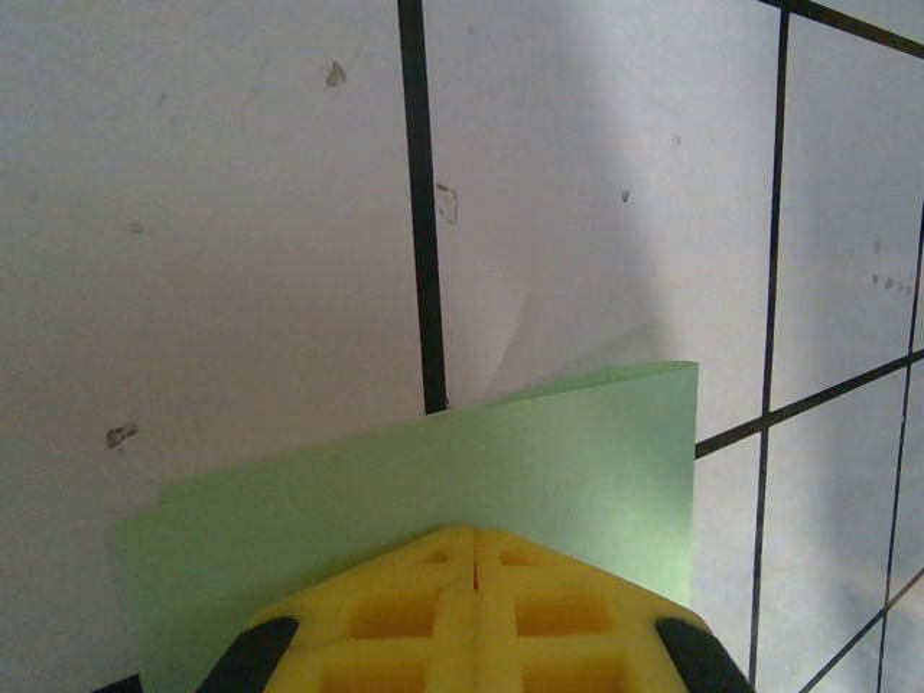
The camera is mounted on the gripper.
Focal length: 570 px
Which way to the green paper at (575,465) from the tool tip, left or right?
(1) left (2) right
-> (2)
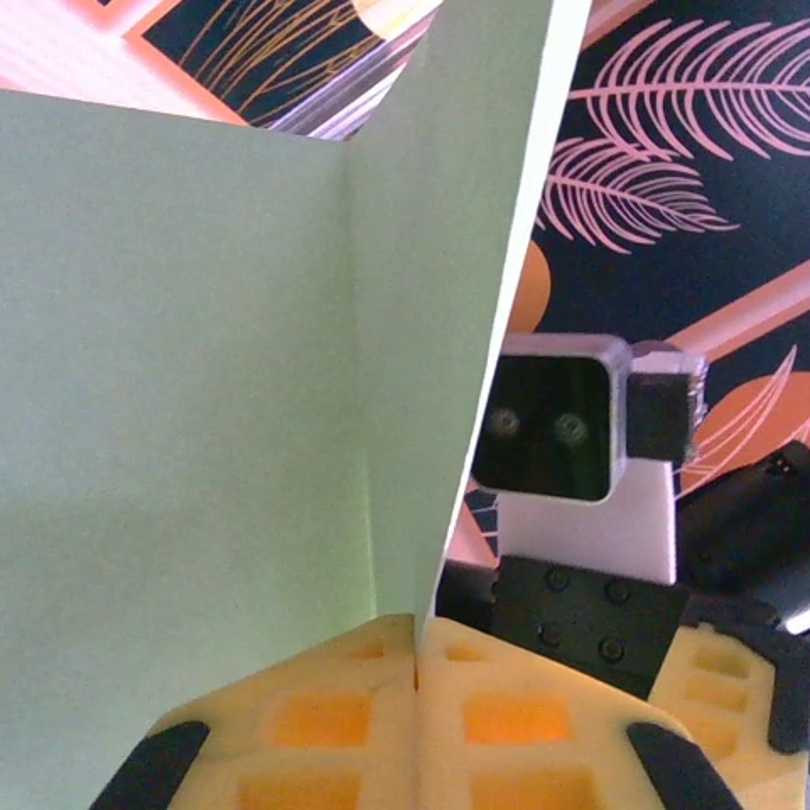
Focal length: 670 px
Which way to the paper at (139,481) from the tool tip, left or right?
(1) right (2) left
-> (2)
